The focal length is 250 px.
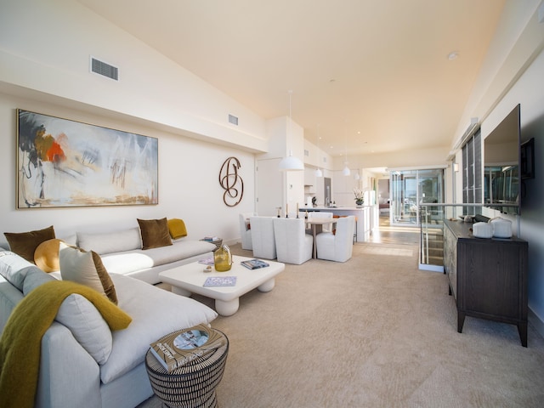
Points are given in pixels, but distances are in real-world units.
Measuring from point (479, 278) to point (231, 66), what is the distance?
4.60 m

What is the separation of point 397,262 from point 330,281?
182 cm

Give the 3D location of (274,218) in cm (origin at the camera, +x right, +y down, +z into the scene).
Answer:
(4, 28, 468)

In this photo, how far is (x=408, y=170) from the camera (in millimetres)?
10703

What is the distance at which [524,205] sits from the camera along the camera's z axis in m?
2.54

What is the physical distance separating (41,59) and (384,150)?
11156 millimetres

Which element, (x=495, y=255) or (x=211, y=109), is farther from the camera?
(x=211, y=109)

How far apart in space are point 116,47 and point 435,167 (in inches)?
437

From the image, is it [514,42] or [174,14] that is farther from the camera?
[174,14]

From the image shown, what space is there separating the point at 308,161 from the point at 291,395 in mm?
8180

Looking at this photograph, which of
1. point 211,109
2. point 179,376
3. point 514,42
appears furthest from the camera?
point 211,109

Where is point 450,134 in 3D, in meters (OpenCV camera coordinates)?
(6.07, -2.35, 8.57)

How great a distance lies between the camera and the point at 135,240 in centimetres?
389

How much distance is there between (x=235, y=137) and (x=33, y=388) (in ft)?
17.5

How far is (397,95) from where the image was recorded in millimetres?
5391

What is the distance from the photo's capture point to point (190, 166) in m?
5.35

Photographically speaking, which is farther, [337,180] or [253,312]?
[337,180]

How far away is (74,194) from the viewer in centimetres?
351

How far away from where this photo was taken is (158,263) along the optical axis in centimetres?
355

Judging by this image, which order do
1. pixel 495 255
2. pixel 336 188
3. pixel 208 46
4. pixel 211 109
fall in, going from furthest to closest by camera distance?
1. pixel 336 188
2. pixel 211 109
3. pixel 208 46
4. pixel 495 255

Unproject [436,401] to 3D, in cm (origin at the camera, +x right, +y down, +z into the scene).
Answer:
(98, 117, 150)

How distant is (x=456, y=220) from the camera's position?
386cm

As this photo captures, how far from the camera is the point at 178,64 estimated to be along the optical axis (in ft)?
15.1
